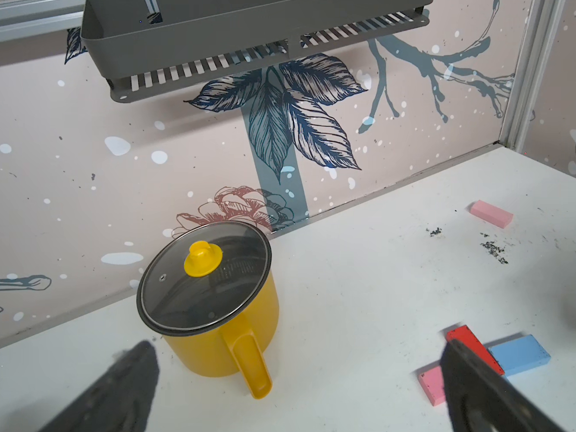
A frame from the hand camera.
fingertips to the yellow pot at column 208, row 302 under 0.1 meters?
Nope

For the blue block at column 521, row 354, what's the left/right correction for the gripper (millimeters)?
Right 267 millimeters

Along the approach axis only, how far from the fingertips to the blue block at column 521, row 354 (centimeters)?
About 16.2 centimeters

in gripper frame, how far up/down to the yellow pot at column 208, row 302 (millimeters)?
Down 173 millimeters

